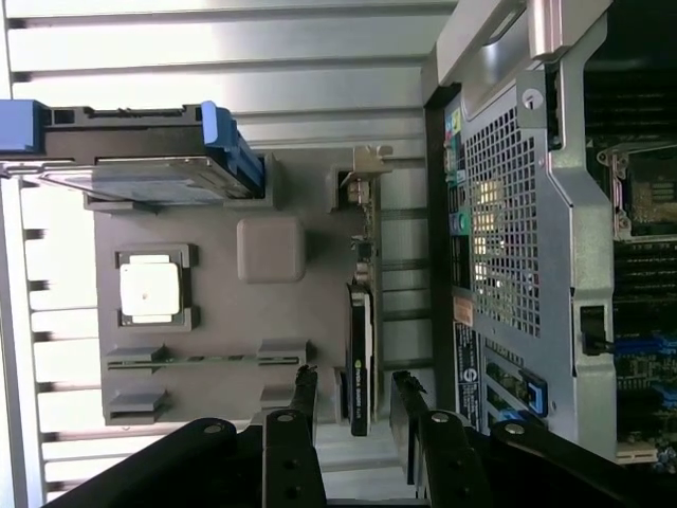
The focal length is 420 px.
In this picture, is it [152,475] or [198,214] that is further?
[198,214]

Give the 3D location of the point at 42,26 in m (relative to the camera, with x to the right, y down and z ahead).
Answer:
(-0.228, -0.179, 0.319)

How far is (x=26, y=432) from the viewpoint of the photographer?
1.071ft

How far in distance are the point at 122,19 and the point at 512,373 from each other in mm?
373

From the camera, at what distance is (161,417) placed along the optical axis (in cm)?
32.1

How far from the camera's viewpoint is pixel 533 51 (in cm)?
17.0

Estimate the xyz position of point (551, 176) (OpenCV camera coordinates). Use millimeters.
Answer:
(90, -35, 174)

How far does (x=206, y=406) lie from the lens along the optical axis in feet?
1.058

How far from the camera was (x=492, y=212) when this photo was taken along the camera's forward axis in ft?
0.775

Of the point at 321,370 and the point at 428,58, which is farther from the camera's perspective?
the point at 321,370

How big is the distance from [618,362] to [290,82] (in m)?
0.334

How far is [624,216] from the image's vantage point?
31.2 centimetres

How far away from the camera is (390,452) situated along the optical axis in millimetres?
335

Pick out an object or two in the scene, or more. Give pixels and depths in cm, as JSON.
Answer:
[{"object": "tray", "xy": [212, 265], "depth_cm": 31.9}, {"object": "gpu", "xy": [360, 339], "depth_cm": 24.8}]

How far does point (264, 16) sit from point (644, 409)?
0.424 meters

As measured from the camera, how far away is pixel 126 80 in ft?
1.051

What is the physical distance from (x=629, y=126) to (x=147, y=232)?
0.373m
